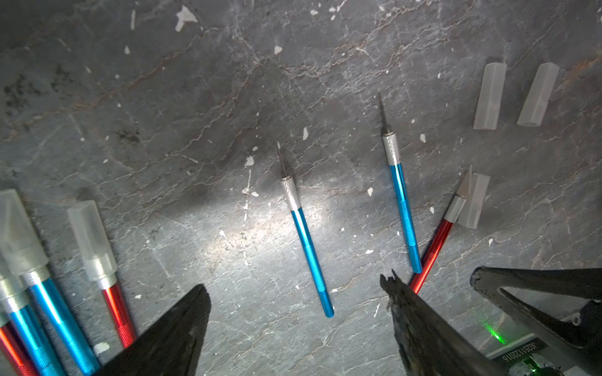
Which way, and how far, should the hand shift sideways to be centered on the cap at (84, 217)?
It's 11.0 centimeters to the left.
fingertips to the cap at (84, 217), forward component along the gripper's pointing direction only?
About 2.6 centimeters along the axis.
